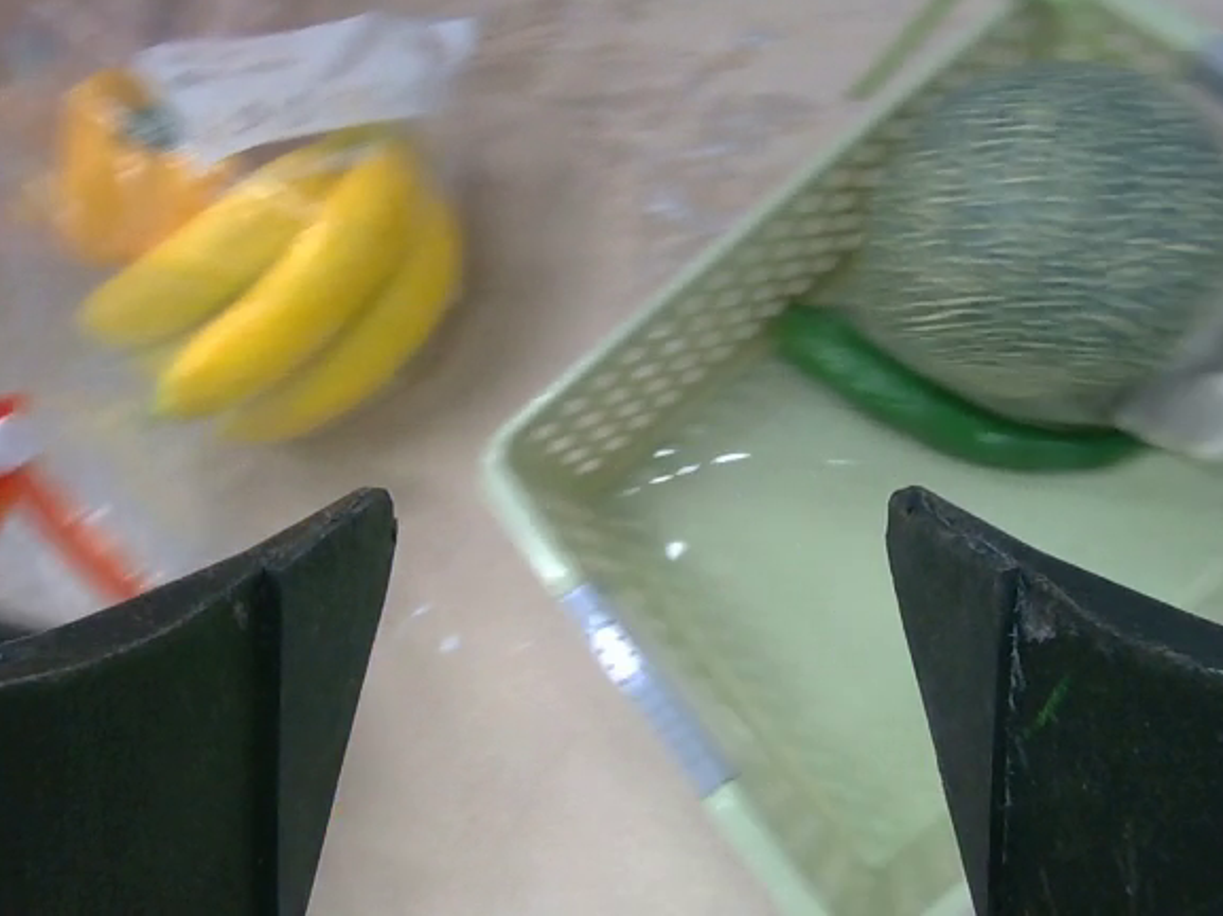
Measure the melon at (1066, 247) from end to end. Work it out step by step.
Physical span ≈ 10.8 cm
Opposite edges: (912, 134), (1187, 336)
Span in pixels = √((1187 - 912)² + (336 - 134)²) = 341 px
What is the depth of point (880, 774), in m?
0.316
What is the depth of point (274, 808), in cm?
10.3
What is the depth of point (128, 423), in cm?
47.0
